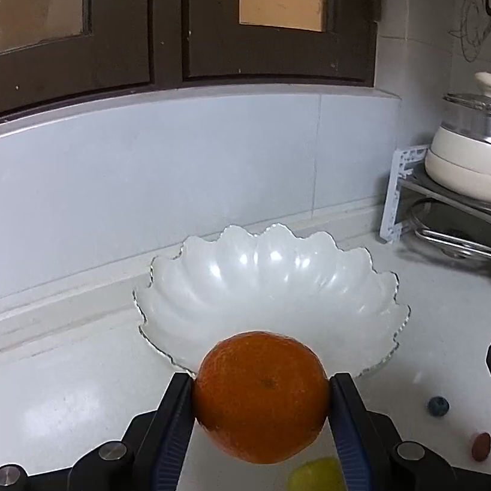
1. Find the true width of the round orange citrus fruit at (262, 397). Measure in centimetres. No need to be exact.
4 centimetres
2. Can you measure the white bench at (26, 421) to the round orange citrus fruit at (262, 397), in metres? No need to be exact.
0.33 metres
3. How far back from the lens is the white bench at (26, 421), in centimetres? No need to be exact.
30 centimetres
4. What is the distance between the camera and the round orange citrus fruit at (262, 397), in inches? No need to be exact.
4 inches
